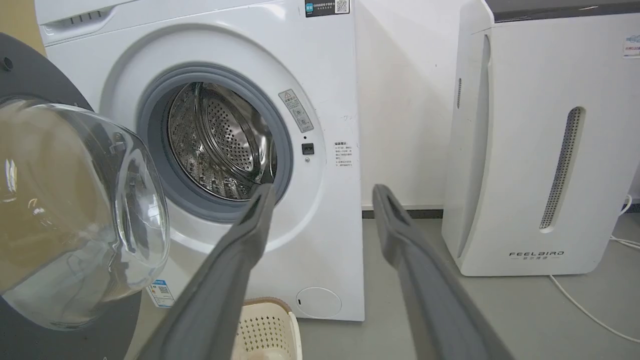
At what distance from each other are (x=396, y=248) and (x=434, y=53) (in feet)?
3.016

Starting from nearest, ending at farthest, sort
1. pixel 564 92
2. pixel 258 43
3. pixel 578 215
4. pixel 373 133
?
pixel 258 43 → pixel 564 92 → pixel 578 215 → pixel 373 133

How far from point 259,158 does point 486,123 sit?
696mm

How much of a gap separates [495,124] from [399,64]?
42.3 cm

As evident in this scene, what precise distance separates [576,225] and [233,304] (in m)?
0.875

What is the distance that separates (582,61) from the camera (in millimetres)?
460

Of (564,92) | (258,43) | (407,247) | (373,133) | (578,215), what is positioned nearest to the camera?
(407,247)

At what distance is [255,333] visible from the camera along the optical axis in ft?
1.882

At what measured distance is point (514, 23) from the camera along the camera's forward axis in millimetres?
463

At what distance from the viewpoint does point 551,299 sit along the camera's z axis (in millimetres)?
633

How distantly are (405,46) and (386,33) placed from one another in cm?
7.6

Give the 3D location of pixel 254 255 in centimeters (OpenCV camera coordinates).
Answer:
(-2.3, 2.8, 8.6)

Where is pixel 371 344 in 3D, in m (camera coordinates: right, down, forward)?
(0.127, 0.408, 0.590)

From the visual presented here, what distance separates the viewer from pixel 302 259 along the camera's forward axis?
558 mm

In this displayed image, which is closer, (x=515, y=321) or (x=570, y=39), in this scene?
(x=570, y=39)

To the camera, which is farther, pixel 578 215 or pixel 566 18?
pixel 578 215

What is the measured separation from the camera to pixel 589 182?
55.1 cm

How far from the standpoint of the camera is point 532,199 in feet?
1.931

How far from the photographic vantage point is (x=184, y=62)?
44.3cm

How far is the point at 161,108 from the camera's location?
1.678ft

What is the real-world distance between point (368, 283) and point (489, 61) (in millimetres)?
664

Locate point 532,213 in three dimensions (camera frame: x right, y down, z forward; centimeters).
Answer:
(53.9, 9.3, 60.5)
